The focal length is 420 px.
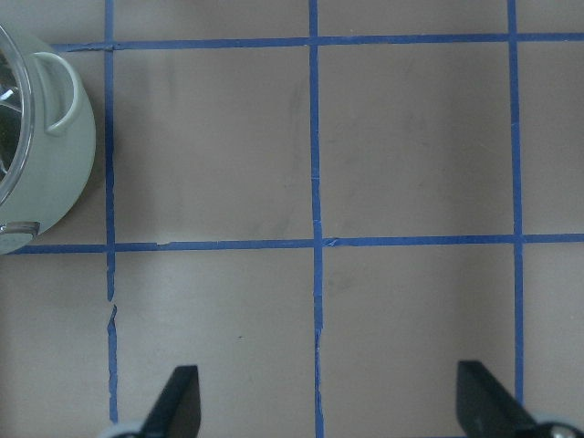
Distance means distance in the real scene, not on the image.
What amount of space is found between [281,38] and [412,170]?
0.22m

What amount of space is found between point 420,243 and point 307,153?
168 mm

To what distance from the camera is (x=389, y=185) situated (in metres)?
0.50

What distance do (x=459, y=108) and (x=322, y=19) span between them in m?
0.19

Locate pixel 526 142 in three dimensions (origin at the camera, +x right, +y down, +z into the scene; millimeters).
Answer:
(273, -91, 495)

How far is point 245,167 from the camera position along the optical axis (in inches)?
19.57

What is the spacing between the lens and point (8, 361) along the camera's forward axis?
1.642 feet

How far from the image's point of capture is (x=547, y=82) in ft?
1.62

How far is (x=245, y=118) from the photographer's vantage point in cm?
49.6

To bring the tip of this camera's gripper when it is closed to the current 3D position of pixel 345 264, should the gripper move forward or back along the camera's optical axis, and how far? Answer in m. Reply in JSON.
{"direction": "forward", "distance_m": 0.337}

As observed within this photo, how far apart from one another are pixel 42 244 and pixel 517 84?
1.933 ft

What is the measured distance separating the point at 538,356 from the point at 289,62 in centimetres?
45.3

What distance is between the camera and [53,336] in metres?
0.50

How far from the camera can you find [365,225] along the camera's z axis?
49.7 centimetres

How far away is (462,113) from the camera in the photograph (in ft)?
1.62

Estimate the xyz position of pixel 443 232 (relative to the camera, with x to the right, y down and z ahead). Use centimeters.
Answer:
(17.6, 1.4, 49.7)

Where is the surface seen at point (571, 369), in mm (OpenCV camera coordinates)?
(329, 176, 498)

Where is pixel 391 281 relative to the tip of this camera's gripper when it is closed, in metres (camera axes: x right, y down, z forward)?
(0.104, 0.014, 0.337)

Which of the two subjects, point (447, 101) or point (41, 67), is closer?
point (41, 67)

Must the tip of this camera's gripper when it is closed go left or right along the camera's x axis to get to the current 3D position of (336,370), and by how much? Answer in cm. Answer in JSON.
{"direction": "right", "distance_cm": 3.9}

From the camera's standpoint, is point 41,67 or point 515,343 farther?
point 515,343

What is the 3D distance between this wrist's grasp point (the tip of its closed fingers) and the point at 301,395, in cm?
37.0

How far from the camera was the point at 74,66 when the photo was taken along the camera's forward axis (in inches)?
19.51

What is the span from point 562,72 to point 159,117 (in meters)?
0.48
